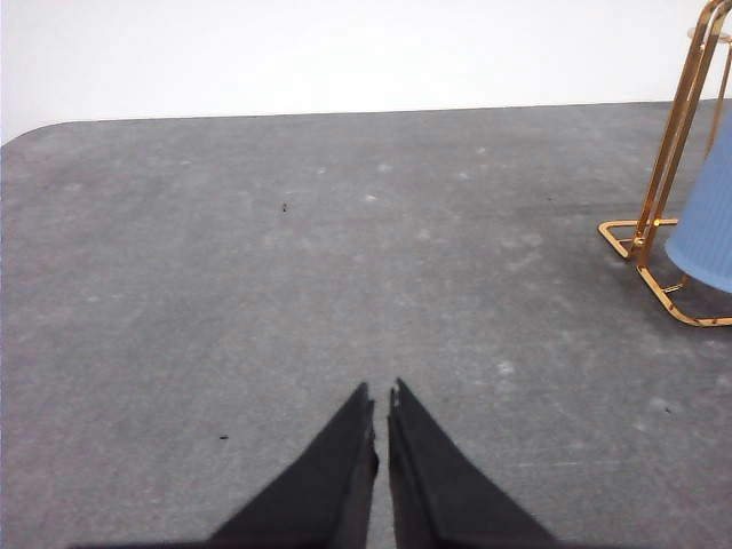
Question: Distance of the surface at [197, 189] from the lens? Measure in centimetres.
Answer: ~50.5 cm

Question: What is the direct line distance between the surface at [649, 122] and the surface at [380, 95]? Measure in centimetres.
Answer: ~33.7 cm

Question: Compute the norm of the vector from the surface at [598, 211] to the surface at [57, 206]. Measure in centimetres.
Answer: ~48.4 cm

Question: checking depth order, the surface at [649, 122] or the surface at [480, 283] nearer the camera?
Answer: the surface at [480, 283]

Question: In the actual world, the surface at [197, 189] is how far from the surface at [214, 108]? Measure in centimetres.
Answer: ~24.7 cm

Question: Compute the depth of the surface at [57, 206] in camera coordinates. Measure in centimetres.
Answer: ~48.0 cm

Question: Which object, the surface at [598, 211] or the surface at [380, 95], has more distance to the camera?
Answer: the surface at [380, 95]

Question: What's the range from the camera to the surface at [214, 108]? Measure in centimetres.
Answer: ~70.2 cm

